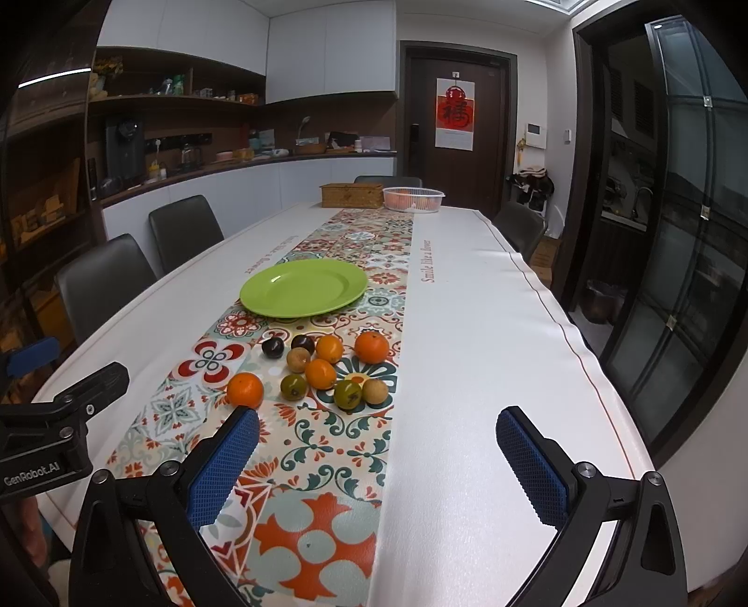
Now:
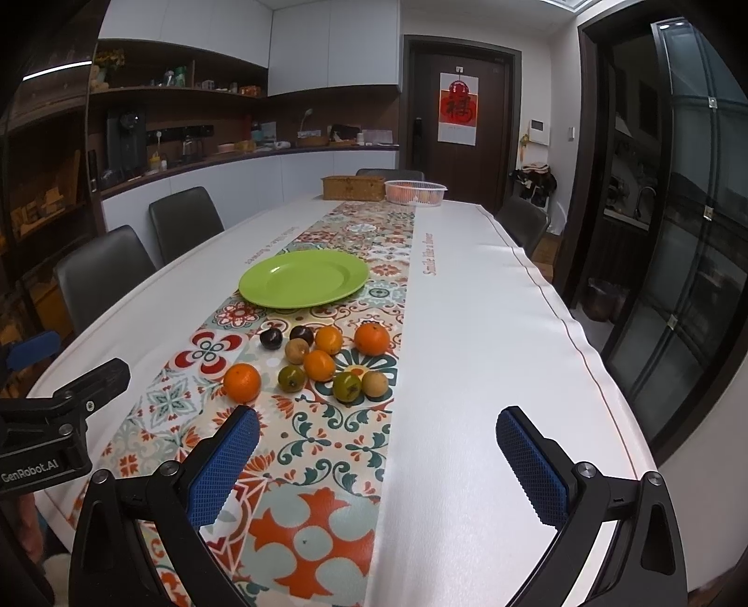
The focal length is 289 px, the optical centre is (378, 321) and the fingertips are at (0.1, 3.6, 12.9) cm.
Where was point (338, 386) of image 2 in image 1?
[339, 394]
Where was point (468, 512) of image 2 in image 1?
[466, 514]
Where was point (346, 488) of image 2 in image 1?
[348, 493]
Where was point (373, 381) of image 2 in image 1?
[373, 389]
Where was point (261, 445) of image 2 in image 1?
[263, 451]
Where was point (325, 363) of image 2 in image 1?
[326, 372]
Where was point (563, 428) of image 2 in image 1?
[562, 428]
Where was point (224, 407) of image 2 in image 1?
[228, 415]
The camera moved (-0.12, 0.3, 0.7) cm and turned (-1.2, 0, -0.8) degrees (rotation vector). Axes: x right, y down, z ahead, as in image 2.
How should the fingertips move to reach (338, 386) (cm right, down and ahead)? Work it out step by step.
Same point in image 1: (339, 394)
Lens distortion: small
Without the rotation = (339, 394) rotated by (1.2, 0, 0.8) degrees = (338, 387)
Parallax in y = 387 − 386 = 1 px, too small to triangulate
Depth by eye ≈ 26.5 cm
Right of the camera = (x − centre x) × depth ÷ focal length = (338 − 378) × 26.5 ÷ 289 = -3.7 cm
Down from the camera = (y − centre y) × depth ÷ focal length = (386 − 321) × 26.5 ÷ 289 = 6.0 cm
Offset = (right, down, depth) − fingertips = (-3.7, 6.0, 26.5) − (0.1, 3.6, 12.9) = (-3.8, 2.4, 13.6) cm
Between the fingers? no
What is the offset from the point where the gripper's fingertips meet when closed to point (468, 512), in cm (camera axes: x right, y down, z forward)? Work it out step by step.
Same point in image 1: (466, 514)
Lens distortion: too large to triangulate
Depth by eye ≈ 17.9 cm
Right of the camera ≈ 6.9 cm
Down from the camera ≈ 14.8 cm
Offset = (right, down, depth) − fingertips = (6.9, 14.8, 17.9) − (0.1, 3.6, 12.9) = (6.8, 11.2, 5.0) cm
Between the fingers? no
